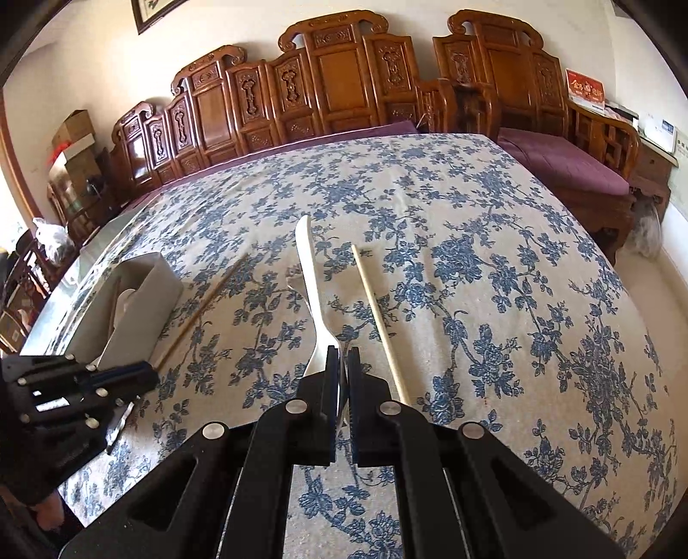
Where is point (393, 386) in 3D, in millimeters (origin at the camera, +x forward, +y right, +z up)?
(164, 34, -63)

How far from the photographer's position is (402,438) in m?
0.07

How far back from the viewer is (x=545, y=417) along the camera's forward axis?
120mm

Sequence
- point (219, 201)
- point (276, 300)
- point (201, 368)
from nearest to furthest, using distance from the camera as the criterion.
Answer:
1. point (201, 368)
2. point (276, 300)
3. point (219, 201)

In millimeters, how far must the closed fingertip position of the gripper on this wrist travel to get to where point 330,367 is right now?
27

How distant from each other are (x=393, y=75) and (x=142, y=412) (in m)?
1.35

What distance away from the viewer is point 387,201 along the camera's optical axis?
0.33m

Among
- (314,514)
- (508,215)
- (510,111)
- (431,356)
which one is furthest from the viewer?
(510,111)

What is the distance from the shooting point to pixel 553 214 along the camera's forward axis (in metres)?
0.25

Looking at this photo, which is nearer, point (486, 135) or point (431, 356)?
point (431, 356)

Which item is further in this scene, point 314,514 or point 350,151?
point 350,151

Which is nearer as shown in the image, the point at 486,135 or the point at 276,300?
the point at 276,300

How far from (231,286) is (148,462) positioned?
199mm

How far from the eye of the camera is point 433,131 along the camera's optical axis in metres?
0.76

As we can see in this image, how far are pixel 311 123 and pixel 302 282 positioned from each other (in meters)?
1.13

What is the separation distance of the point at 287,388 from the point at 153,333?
0.568ft

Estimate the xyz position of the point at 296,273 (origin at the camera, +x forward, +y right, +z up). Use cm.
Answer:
(26.2, -4.6, 1.7)

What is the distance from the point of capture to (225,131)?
1.12 metres

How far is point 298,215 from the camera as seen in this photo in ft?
1.11

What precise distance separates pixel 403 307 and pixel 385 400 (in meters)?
0.13

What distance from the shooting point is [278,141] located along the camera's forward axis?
113.7 cm

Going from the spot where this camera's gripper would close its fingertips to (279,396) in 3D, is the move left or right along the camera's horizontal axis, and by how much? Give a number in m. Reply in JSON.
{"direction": "left", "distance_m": 0.046}

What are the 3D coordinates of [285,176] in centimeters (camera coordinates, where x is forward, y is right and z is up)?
(46.8, -10.9, 21.9)

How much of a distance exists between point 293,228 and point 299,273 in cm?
8.7

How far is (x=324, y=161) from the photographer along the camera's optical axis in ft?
1.58

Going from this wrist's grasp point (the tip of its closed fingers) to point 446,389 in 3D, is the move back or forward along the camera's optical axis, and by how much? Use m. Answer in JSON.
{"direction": "forward", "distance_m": 0.024}

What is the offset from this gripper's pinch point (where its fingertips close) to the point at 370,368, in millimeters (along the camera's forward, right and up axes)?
(49, 18, -18)
